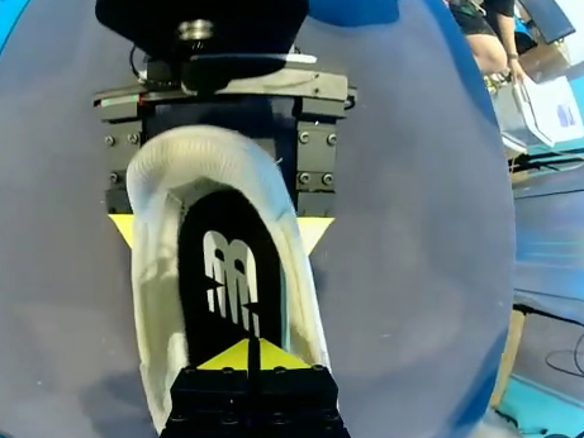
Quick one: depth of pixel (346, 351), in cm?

19.2 centimetres

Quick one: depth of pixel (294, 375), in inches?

3.1 inches

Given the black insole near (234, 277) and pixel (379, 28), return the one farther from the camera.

pixel (379, 28)

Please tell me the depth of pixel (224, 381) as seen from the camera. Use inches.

2.8 inches

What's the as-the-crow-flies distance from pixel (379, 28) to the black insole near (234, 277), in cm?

29.2 centimetres

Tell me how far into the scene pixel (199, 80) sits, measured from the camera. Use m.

0.101 metres

